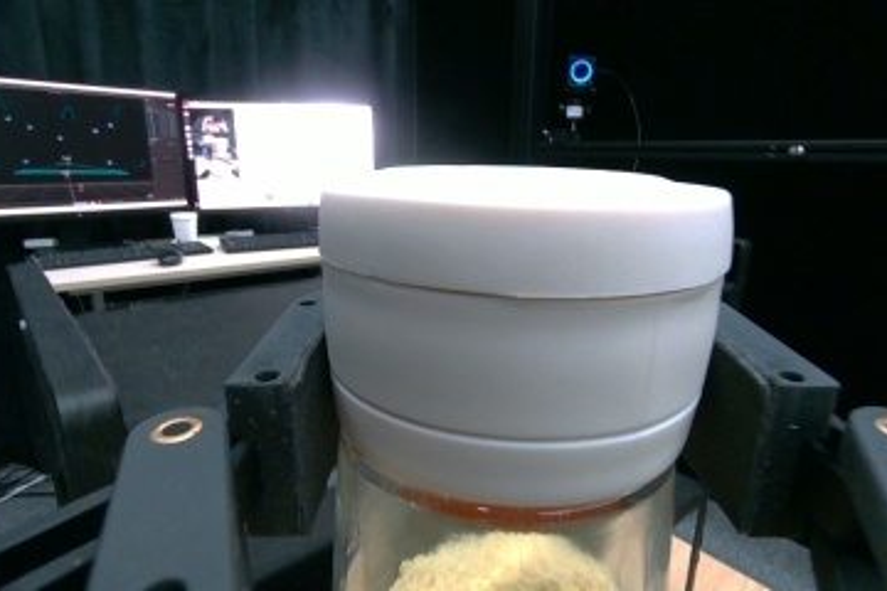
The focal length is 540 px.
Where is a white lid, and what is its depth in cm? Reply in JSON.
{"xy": [503, 230], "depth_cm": 5.8}
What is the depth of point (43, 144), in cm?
152.5
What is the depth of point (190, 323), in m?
0.274
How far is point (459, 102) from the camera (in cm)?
147.8
